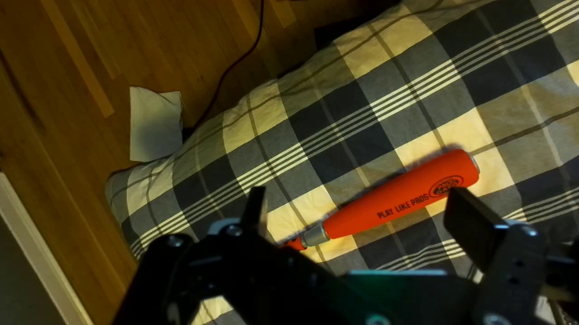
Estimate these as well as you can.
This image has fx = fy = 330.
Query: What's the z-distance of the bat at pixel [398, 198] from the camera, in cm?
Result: 60 centimetres.
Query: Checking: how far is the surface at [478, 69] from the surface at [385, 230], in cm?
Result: 34 centimetres.
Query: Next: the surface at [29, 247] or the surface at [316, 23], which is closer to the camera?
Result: The surface at [316, 23].
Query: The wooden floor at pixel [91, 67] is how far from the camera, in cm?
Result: 145 centimetres.
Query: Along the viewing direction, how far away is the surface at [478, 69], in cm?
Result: 58 centimetres.
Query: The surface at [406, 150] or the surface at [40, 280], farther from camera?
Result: The surface at [40, 280].
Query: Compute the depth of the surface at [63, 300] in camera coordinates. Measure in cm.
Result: 169 centimetres.
